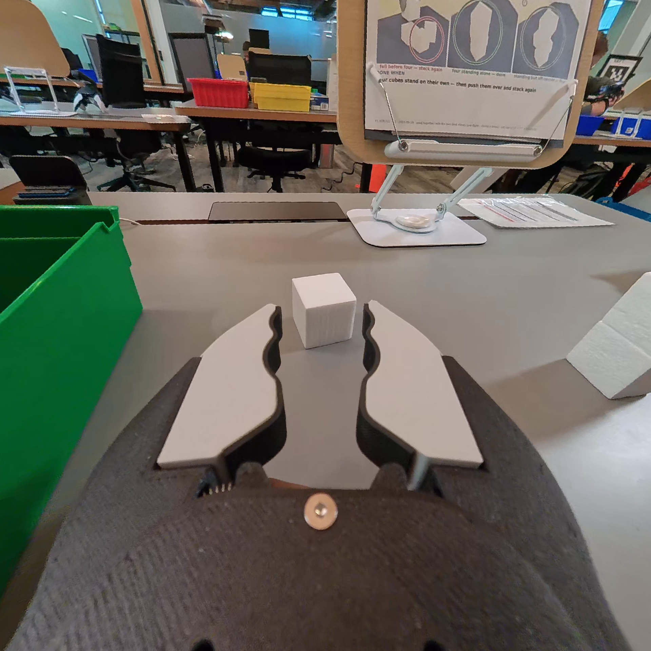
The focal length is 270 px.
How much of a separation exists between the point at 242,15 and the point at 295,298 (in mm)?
7447

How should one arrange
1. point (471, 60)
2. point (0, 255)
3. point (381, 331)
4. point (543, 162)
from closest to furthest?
1. point (381, 331)
2. point (0, 255)
3. point (471, 60)
4. point (543, 162)

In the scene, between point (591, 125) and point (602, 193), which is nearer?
point (591, 125)

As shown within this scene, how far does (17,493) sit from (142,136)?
180.3 cm

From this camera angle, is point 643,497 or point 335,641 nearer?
point 335,641

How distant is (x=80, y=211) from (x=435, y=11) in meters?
0.43

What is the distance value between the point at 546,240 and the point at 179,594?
2.168 ft

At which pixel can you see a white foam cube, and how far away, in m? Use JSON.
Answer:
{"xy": [323, 303], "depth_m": 0.237}

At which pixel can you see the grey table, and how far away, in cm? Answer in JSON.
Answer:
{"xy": [458, 299], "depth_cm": 34.2}

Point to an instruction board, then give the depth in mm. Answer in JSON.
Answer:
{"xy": [465, 105], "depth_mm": 341}

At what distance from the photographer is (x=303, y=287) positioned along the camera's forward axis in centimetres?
25.4

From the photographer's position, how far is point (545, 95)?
1.161 feet

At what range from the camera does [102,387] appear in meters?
0.21

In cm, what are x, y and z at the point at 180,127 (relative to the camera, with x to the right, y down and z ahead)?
(-73.7, -100.4, 138.8)

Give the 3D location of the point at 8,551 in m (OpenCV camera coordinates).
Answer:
(-0.153, 0.109, 0.132)

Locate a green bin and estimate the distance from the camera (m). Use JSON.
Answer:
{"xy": [53, 334], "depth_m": 0.157}

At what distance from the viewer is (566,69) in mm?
350

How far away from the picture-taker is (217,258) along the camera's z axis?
0.38 meters

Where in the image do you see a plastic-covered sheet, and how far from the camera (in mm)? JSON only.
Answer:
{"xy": [528, 211], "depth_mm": 618}

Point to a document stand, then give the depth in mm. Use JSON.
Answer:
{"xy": [419, 225], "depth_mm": 487}

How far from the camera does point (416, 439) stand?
0.07 m

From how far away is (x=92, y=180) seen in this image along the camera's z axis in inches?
106.74

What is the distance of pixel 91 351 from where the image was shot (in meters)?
0.20
